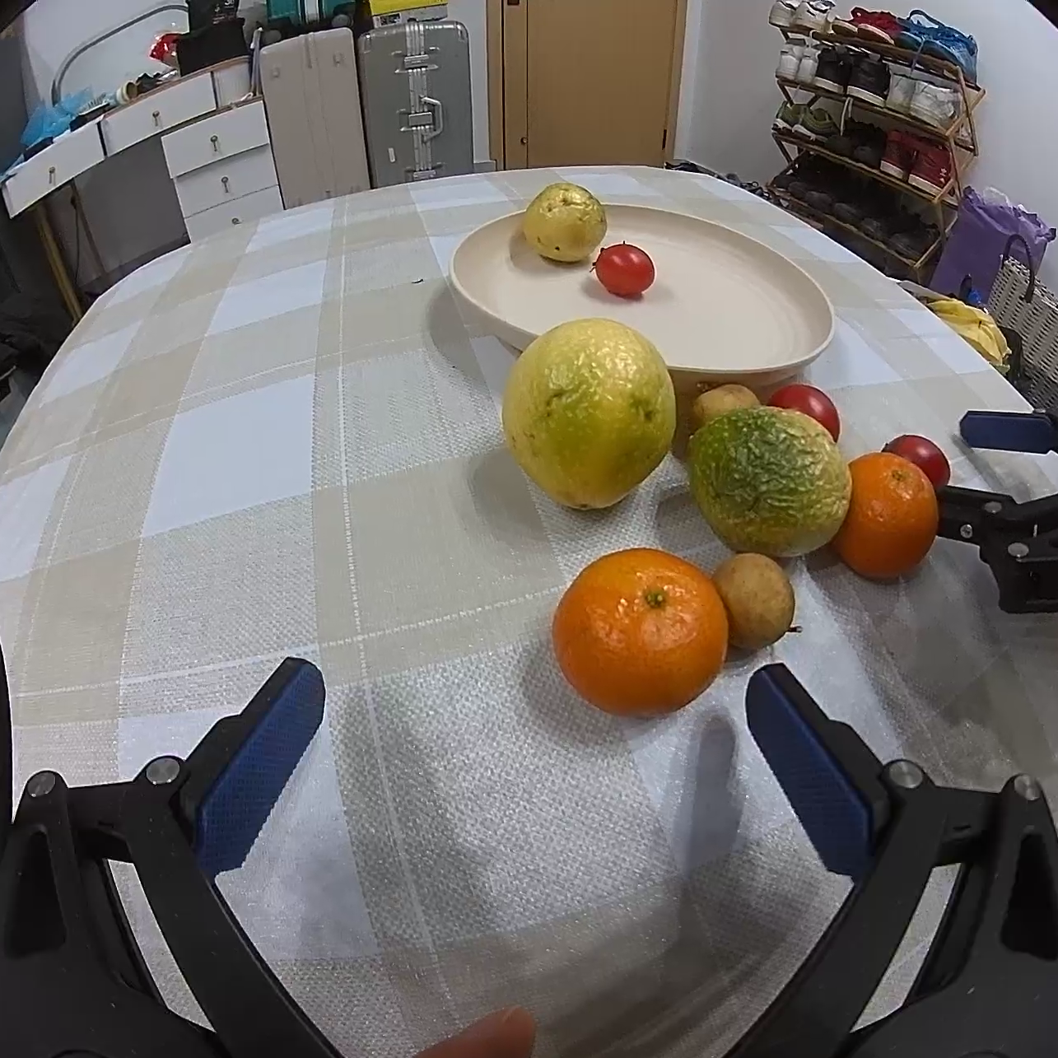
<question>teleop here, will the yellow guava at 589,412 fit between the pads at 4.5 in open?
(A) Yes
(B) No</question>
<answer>A</answer>
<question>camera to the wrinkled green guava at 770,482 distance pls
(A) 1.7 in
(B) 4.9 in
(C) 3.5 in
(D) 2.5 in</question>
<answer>B</answer>
